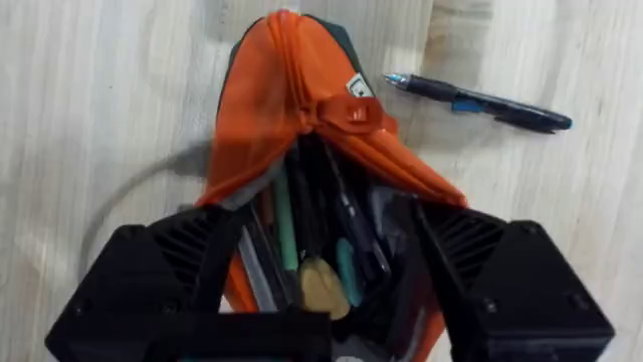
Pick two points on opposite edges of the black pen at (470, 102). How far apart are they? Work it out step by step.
Real size ~ 14.0 cm
Edge pixels: (386, 79), (567, 128)
Size in pixels = sqrt((567 - 386)**2 + (128 - 79)**2) = 188 px
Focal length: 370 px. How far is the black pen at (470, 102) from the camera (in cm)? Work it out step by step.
Depth = focal length * real size / size in pixels = 370 * 14.0 / 188 = 27.6 cm
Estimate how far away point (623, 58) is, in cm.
27.9
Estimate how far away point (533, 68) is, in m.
0.271
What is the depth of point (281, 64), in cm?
19.5
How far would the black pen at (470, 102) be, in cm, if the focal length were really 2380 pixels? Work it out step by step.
Depth = focal length * real size / size in pixels = 2380 * 14.0 / 188 = 177.2 cm
